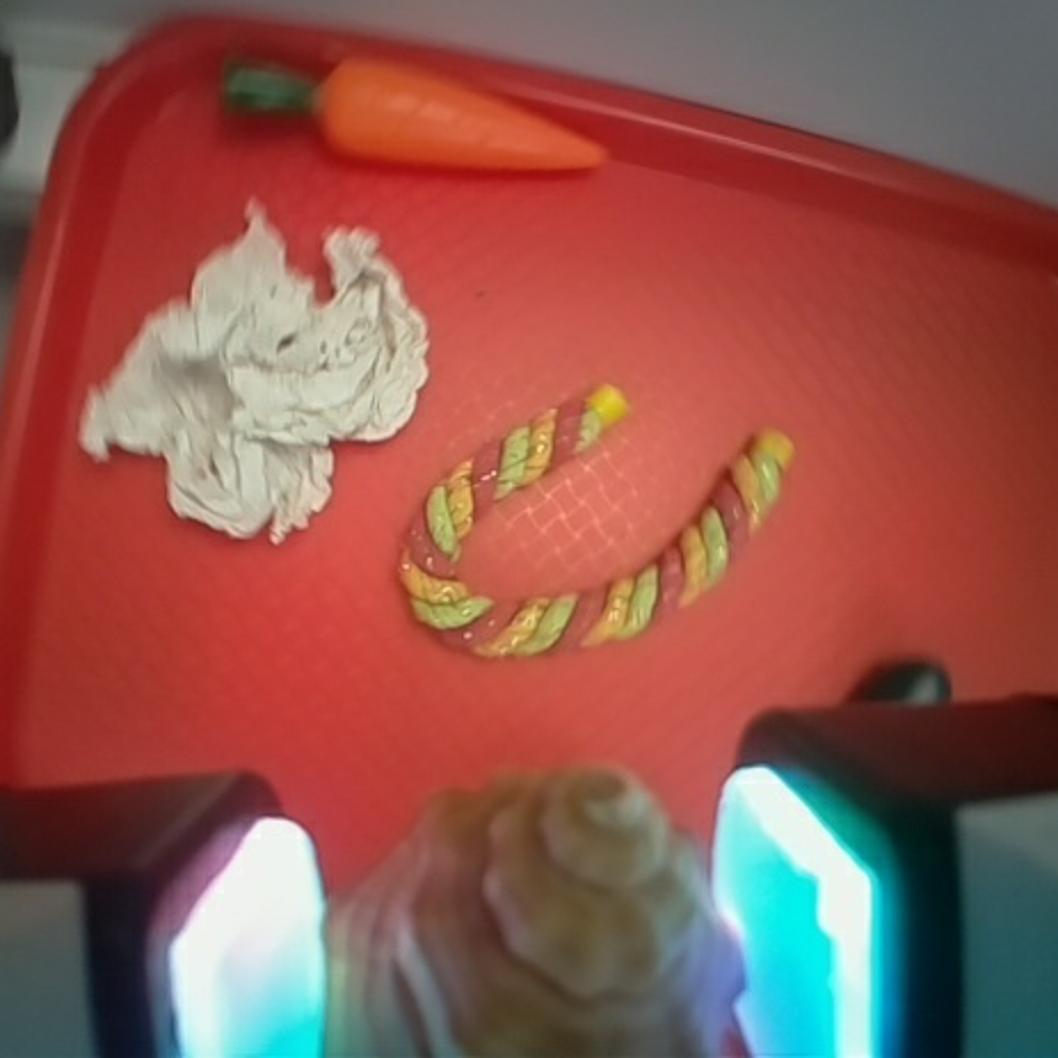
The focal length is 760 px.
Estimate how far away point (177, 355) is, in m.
0.213
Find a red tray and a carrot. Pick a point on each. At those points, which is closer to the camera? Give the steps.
Red tray: at (922, 353), depth ~ 26.2 cm
Carrot: at (426, 110), depth ~ 23.0 cm
Comparison: 23.0 < 26.2
Closer to the camera: carrot
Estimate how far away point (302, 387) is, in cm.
22.1
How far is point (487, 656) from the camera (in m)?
0.245
